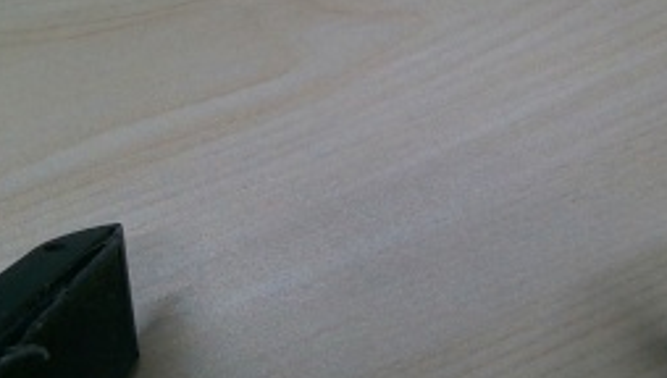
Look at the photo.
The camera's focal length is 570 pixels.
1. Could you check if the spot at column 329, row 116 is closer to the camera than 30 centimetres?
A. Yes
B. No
A. Yes
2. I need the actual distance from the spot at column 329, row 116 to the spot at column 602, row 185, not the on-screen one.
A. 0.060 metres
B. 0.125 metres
A. 0.060 metres
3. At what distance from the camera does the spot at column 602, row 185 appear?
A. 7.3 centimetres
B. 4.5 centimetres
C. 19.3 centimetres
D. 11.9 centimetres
D. 11.9 centimetres
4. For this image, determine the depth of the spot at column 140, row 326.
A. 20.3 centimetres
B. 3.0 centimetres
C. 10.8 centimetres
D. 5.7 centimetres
C. 10.8 centimetres
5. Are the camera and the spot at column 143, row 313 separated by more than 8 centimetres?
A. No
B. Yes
B. Yes
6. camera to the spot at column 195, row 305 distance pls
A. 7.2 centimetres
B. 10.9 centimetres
B. 10.9 centimetres
